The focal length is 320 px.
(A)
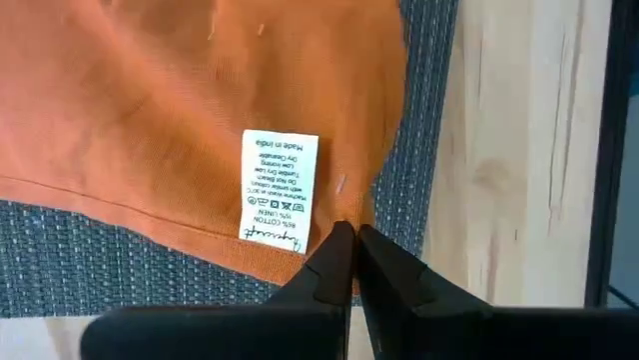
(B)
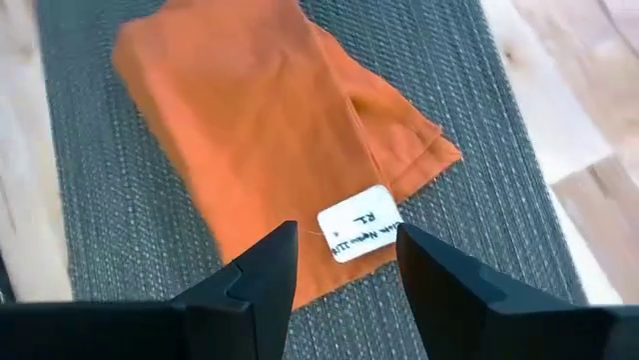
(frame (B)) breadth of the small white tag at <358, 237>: 5 cm.
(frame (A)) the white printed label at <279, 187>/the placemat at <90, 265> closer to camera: The white printed label.
